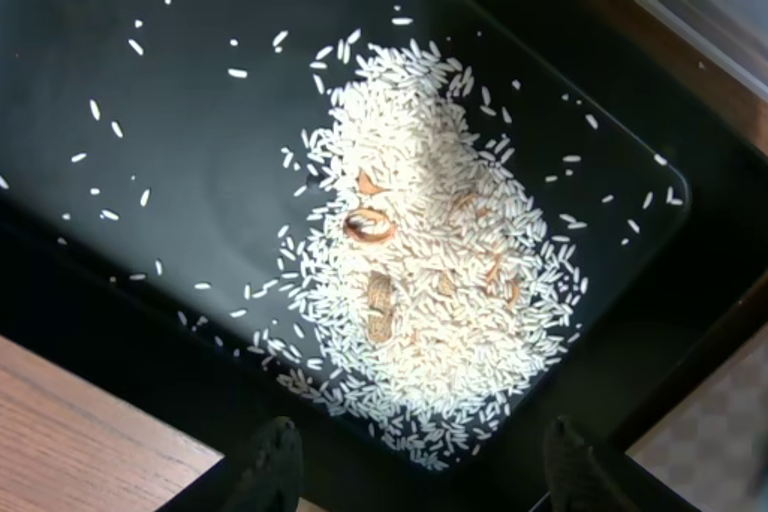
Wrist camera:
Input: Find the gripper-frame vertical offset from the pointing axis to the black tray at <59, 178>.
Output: up: 1in
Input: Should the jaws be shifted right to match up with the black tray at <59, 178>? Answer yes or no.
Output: no
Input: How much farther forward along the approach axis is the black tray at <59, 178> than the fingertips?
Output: 4in
